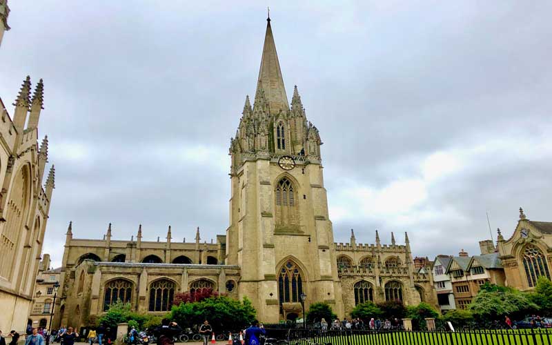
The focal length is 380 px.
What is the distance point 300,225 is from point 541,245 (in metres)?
26.8

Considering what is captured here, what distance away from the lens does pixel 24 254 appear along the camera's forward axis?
22875 millimetres

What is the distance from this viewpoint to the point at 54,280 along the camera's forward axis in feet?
222

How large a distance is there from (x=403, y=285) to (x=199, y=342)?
29174 mm

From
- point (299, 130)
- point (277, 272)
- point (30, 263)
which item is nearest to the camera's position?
point (30, 263)

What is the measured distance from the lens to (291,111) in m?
50.6

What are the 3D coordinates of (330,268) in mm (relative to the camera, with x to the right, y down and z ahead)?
(5987, 10506, 41469)

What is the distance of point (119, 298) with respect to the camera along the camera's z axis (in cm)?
3666

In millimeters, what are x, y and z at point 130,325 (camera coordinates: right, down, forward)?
(-11421, 11961, 29734)

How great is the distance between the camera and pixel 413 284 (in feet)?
154

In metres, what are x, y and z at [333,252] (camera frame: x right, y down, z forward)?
(6.61, 9.14, 43.56)

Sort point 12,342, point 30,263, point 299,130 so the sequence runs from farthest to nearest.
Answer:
point 299,130
point 30,263
point 12,342

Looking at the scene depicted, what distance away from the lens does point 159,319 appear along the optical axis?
107ft

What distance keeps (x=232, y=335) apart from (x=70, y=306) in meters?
21.2

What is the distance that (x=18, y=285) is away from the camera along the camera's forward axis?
22.1 metres

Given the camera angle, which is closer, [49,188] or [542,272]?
[49,188]

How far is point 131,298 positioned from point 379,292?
1088 inches

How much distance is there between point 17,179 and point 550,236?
49.7 meters

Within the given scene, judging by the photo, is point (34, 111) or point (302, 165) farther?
point (302, 165)

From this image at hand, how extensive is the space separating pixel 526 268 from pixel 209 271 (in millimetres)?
36579

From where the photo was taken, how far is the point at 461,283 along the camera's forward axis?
179ft

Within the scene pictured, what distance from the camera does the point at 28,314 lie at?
26.7 metres

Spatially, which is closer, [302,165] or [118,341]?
[118,341]
